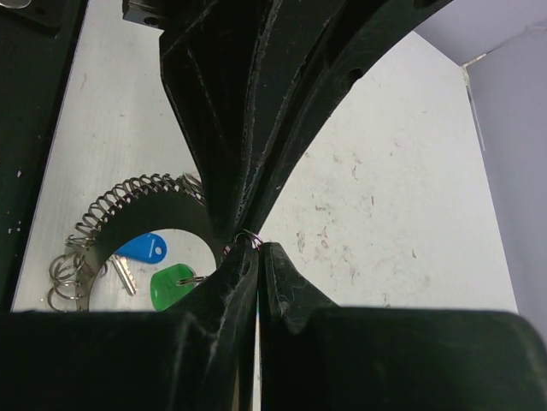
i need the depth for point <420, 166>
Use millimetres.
562 mm from the camera.
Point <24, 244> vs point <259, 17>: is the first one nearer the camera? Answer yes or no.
No
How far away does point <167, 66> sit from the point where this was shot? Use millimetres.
Around 146 mm.
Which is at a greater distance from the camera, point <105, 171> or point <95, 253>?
Point <105, 171> is the more distant one.
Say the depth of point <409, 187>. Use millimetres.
Its depth is about 526 mm.
